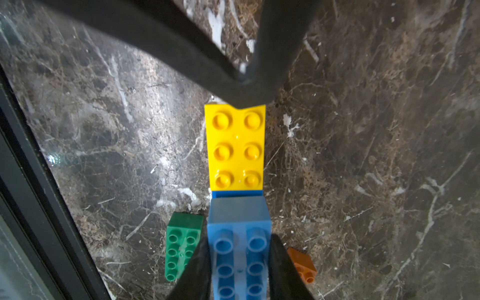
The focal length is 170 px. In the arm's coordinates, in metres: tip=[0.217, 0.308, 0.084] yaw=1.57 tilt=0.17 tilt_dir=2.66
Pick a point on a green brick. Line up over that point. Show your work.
Green brick: pixel (184, 228)
Going straight down, the gripper lands at: (240, 245)
Error right in the picture ≈ -0.048 m
Error up in the picture ≈ -0.037 m (as if seen from straight overhead; perspective puts the point's pixel above the landing spot)
Picture right, in the arm's axes = (cos(yaw), sin(yaw)) = (cos(1.57), sin(1.57)) = (0.001, 1.000)
Picture up, in the arm's axes = (-sin(yaw), cos(yaw)) = (-1.000, 0.001)
Move = error right × picture right + error up × picture up = -0.048 × (0.001, 1.000) + (-0.037) × (-1.000, 0.001) = (0.037, -0.048) m
New position = tip + move = (0.217, 0.308) + (0.037, -0.048) = (0.254, 0.260) m
Length of the move = √(0.037² + (-0.048)²) = 0.061 m
Lined up to begin with (within 0.02 m)? 0.061 ≥ 0.02, so no
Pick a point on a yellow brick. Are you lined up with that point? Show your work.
Yellow brick: pixel (235, 127)
Going straight down, the gripper lands at: (240, 245)
Error right in the picture ≈ -0.002 m
Error up in the picture ≈ 0.061 m
Picture right, in the arm's axes = (cos(yaw), sin(yaw)) = (cos(1.57), sin(1.57)) = (0.001, 1.000)
Picture up, in the arm's axes = (-sin(yaw), cos(yaw)) = (-1.000, 0.001)
Move = error right × picture right + error up × picture up = -0.002 × (0.001, 1.000) + 0.061 × (-1.000, 0.001) = (-0.061, -0.002) m
New position = tip + move = (0.217, 0.308) + (-0.061, -0.002) = (0.156, 0.306) m
Length of the move = √((-0.061)² + (-0.002)²) = 0.061 m
Lined up (within 0.02 m)? 0.061 ≥ 0.02, so no
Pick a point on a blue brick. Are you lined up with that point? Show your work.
Blue brick: pixel (217, 194)
Going straight down, the gripper lands at: (240, 245)
Error right in the picture ≈ -0.013 m
Error up in the picture ≈ 0.022 m
Picture right, in the arm's axes = (cos(yaw), sin(yaw)) = (cos(1.57), sin(1.57)) = (0.001, 1.000)
Picture up, in the arm's axes = (-sin(yaw), cos(yaw)) = (-1.000, 0.001)
Move = error right × picture right + error up × picture up = -0.013 × (0.001, 1.000) + 0.022 × (-1.000, 0.001) = (-0.022, -0.013) m
New position = tip + move = (0.217, 0.308) + (-0.022, -0.013) = (0.195, 0.295) m
Length of the move = √((-0.022)² + (-0.013)²) = 0.026 m
Lined up (within 0.02 m)? 0.026 ≥ 0.02, so no
